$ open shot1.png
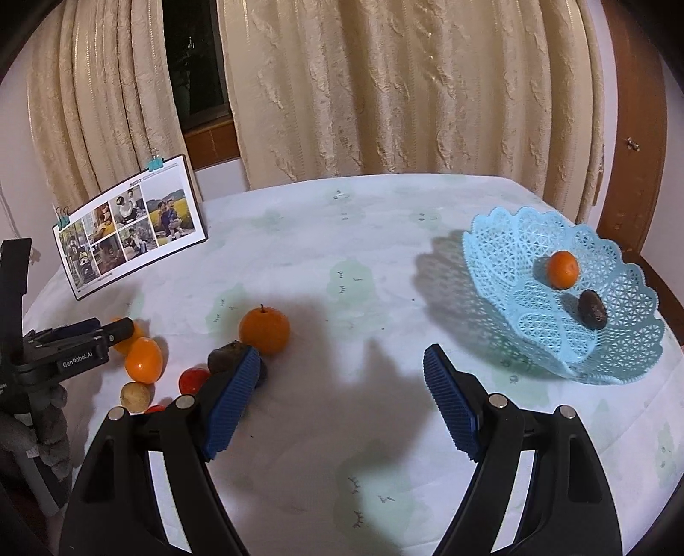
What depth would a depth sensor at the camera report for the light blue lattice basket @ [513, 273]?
approx. 222 mm

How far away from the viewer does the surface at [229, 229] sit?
approx. 377 mm

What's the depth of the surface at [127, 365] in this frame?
approx. 161 mm

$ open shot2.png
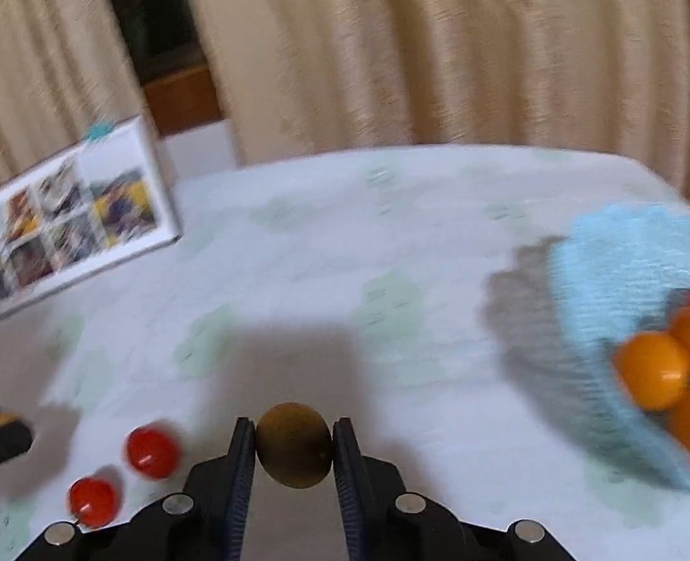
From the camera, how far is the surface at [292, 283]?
approx. 286 mm

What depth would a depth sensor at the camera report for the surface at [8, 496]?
approx. 149 mm

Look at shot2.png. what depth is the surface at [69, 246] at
approx. 350 mm

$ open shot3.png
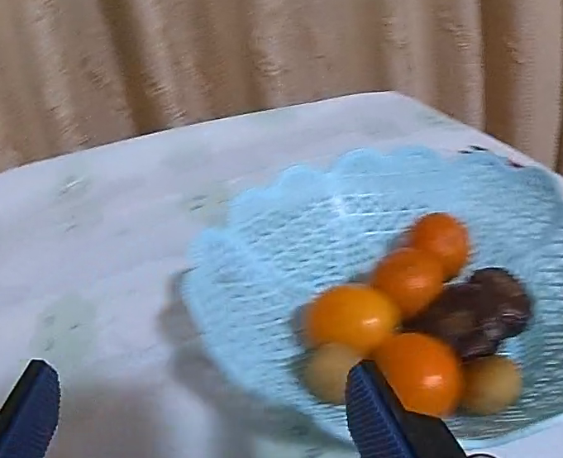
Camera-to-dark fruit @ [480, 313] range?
approx. 212 mm

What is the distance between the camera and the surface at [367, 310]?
approx. 217 mm

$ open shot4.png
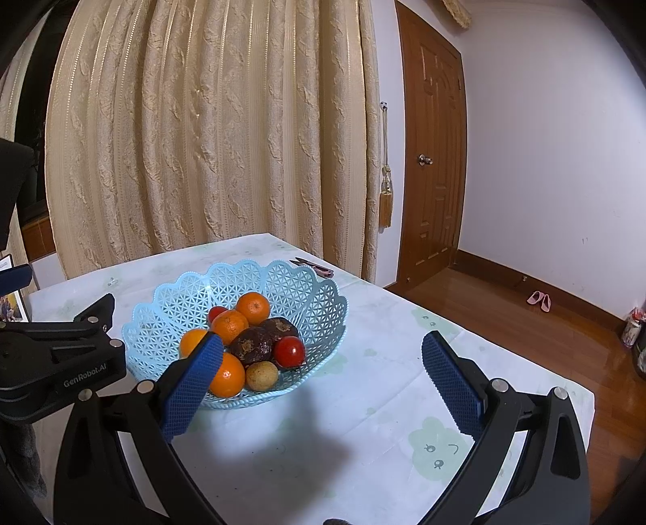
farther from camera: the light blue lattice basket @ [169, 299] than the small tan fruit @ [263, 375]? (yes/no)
yes

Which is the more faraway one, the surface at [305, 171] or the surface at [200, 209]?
the surface at [305, 171]

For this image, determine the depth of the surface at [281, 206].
approx. 802 mm

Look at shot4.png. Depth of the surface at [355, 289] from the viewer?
approx. 351 mm

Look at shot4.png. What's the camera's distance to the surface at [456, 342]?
approx. 232 mm

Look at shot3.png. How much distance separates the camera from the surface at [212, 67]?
approx. 752 mm

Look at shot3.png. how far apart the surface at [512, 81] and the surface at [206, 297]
approx. 833 mm

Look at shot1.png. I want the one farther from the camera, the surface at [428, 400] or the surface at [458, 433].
the surface at [428, 400]

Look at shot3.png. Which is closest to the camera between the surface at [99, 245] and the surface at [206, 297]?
the surface at [206, 297]

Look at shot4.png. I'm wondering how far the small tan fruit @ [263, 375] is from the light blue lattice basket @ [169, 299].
approx. 155 mm

